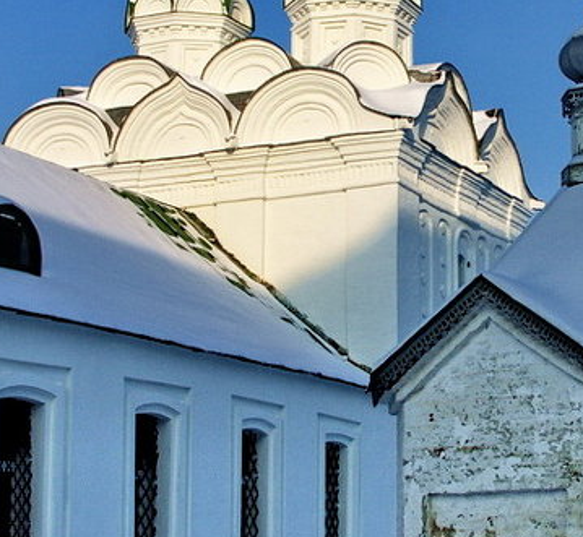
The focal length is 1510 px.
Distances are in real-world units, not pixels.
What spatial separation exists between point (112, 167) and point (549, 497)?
586 inches

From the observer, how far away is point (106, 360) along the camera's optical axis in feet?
47.9

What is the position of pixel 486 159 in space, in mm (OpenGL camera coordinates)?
(3170, 1770, -24489)

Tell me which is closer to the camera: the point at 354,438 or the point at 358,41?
the point at 354,438

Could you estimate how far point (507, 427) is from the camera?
32.7 feet

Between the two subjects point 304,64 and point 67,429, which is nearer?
point 67,429

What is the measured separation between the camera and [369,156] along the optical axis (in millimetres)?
21725

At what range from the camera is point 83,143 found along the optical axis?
24058 mm

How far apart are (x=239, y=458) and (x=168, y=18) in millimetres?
11386

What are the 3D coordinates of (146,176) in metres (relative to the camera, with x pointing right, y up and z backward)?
(-2.23, 1.43, -23.29)

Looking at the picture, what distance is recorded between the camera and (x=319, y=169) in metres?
22.1

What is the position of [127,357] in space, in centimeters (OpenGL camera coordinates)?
(-161, -88, -1489)

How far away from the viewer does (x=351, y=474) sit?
19070mm

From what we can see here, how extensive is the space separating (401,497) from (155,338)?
5.08 metres

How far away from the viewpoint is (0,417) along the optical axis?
13598 millimetres

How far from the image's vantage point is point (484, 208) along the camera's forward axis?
79.7 feet

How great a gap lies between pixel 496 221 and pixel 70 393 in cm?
1210

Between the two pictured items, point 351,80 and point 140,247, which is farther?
point 351,80

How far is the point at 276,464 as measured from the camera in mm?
17348

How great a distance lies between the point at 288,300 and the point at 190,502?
20.6 ft

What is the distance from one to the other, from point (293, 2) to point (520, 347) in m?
16.2

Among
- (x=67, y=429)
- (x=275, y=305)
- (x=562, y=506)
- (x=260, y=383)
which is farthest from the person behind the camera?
(x=275, y=305)

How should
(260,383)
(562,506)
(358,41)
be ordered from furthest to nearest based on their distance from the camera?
1. (358,41)
2. (260,383)
3. (562,506)
